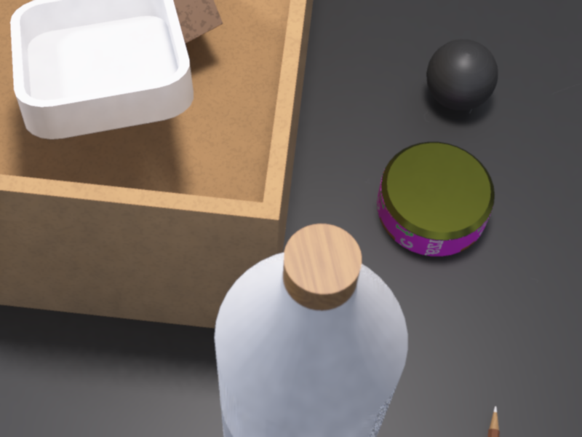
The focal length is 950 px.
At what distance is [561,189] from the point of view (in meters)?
0.750

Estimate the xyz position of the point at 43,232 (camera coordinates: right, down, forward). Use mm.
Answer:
(-150, 9, 578)

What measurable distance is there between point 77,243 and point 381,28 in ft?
1.192

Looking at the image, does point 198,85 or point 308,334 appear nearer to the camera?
point 308,334

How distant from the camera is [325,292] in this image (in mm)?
358

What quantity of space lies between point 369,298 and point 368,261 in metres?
0.315

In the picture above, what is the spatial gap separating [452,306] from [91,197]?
0.956 feet

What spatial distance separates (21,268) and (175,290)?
102 millimetres

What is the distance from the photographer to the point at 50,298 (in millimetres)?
666

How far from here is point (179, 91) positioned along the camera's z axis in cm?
62.2

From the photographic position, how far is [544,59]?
2.664ft

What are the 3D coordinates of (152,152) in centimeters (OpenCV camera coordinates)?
(-10.9, -5.2, 74.9)

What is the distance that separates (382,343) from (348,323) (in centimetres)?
3.0

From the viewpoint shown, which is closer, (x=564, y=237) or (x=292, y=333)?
(x=292, y=333)

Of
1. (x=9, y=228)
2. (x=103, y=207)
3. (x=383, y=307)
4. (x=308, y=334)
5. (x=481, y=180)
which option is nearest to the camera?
(x=308, y=334)

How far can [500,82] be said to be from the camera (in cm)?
79.8

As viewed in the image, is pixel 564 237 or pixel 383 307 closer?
pixel 383 307

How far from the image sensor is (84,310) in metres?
0.680

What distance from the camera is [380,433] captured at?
650 mm

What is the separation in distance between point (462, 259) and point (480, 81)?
141 millimetres

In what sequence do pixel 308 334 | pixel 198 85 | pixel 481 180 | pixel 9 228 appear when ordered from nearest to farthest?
1. pixel 308 334
2. pixel 9 228
3. pixel 481 180
4. pixel 198 85

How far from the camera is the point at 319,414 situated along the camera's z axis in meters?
0.407

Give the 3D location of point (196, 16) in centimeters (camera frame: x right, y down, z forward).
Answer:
(-7.3, -15.6, 73.6)
